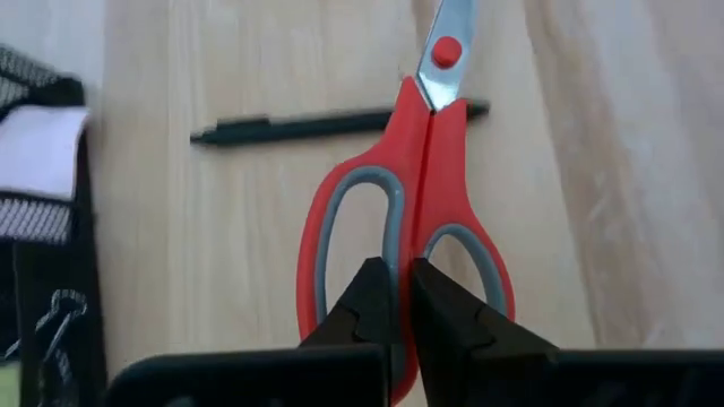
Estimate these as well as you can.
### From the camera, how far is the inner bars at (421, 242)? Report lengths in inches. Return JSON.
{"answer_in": 4.4}

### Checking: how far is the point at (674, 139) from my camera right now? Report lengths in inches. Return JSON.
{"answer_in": 5.5}

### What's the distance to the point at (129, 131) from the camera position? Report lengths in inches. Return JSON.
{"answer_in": 8.2}

